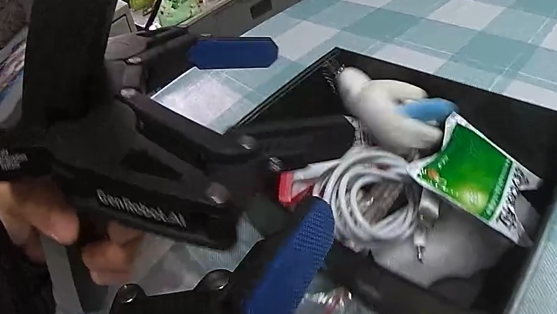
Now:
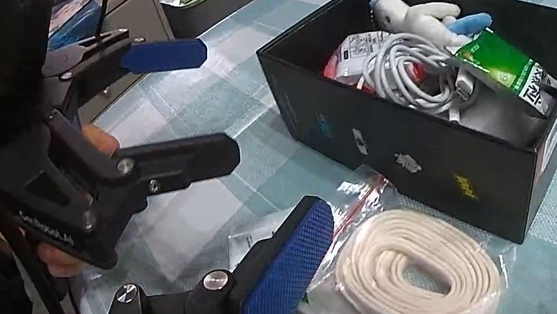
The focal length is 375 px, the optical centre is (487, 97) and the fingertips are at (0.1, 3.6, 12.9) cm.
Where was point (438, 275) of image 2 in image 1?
out of view
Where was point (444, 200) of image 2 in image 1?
out of view
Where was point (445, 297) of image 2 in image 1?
out of view
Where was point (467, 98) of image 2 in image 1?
[432, 224]
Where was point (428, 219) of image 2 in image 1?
out of view
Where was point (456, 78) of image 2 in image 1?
[420, 201]
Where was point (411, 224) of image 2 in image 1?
out of view
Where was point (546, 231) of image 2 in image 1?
out of view
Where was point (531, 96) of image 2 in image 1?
[505, 220]
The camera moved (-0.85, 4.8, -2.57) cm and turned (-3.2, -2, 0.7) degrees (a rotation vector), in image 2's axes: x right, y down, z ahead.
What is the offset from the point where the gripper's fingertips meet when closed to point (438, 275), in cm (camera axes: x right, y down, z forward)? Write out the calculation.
Same point in image 1: out of view, so can't triangulate
Depth by eye ≈ 15.4 cm
Right of the camera ≈ -2.2 cm
Down from the camera ≈ 7.9 cm
From the fingertips = (right, down, depth) - fingertips = (-2.2, 7.9, 15.4) - (0.1, 3.6, 12.9) = (-2.3, 4.3, 2.5) cm
Between the fingers? no
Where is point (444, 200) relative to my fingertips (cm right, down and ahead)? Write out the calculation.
Same point in image 1: out of view, so can't triangulate
Depth by eye ≈ 18.9 cm
Right of the camera = (x - centre x) * depth / focal length = (444 - 487) * 18.9 / 375 = -2.2 cm
Down from the camera = (y - centre y) * depth / focal length = (200 - 97) * 18.9 / 375 = 5.2 cm
From the fingertips = (right, down, depth) - fingertips = (-2.2, 5.2, 18.9) - (0.1, 3.6, 12.9) = (-2.3, 1.6, 6.0) cm
Between the fingers? no
